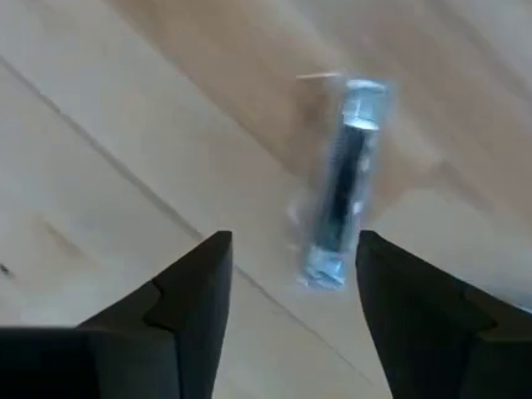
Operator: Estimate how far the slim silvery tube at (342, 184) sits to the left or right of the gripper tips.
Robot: 0.021 metres right
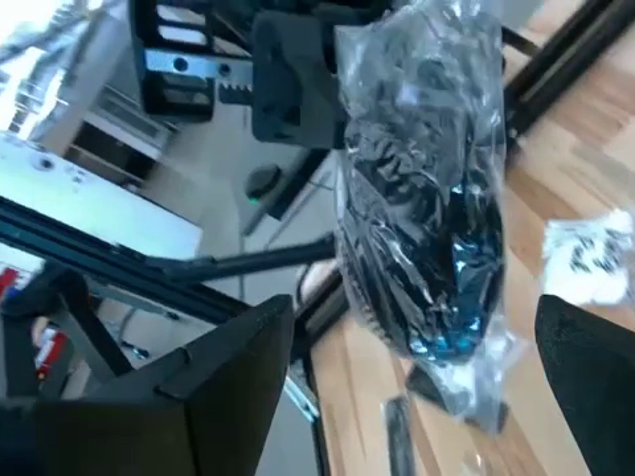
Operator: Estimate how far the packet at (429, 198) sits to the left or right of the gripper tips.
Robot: 0.006 metres right
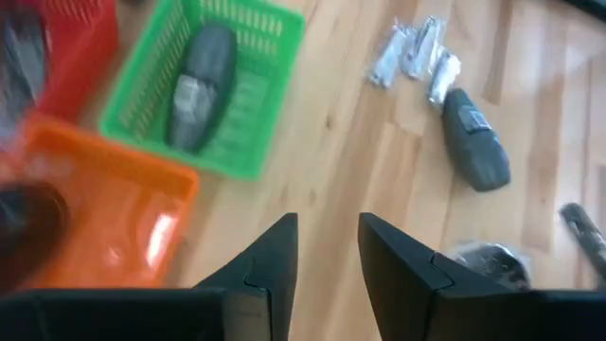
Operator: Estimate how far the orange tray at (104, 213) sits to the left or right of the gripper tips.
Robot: 0.170 metres left
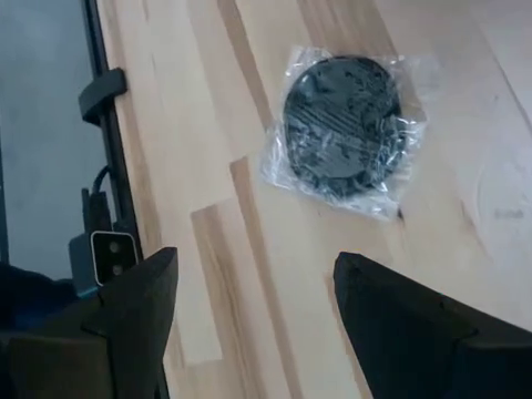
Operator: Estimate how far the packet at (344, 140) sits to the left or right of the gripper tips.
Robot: 0.069 metres right
